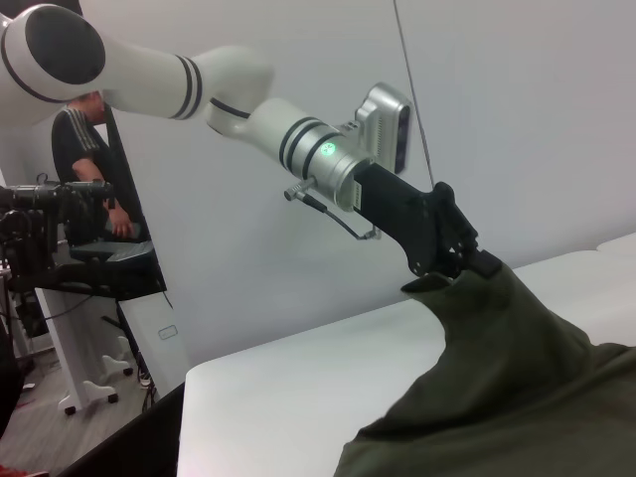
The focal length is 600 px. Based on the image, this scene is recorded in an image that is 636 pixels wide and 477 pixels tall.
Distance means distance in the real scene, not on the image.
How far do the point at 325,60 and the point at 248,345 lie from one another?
1.372ft

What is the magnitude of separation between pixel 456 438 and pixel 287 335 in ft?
1.54

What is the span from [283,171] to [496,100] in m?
0.33

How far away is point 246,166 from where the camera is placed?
2.763 ft

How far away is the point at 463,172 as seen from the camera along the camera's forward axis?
891 millimetres

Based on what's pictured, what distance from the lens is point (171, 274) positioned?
847mm

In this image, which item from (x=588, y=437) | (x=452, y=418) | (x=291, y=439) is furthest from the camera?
(x=291, y=439)

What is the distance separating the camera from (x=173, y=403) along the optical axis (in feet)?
2.49

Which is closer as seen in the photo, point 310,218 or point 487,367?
point 487,367

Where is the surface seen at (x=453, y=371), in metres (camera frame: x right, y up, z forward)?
(0.102, -0.103, 0.478)

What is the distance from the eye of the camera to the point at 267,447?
53.6 cm

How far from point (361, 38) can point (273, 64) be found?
128 mm

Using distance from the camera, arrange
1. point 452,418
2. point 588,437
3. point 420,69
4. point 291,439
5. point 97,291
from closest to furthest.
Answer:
point 588,437 < point 452,418 < point 291,439 < point 420,69 < point 97,291

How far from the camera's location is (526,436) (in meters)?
0.42

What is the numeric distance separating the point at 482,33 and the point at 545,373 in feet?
1.85

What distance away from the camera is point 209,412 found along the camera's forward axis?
647mm

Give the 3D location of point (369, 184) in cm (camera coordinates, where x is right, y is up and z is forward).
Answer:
(4.0, 4.9, 52.9)

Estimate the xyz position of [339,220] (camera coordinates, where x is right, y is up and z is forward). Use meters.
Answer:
(0.022, 0.029, 0.852)

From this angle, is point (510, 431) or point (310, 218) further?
point (310, 218)

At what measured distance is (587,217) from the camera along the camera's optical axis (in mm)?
928

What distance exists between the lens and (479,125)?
0.89m

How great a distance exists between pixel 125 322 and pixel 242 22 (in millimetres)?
1412

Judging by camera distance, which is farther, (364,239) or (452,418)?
(364,239)
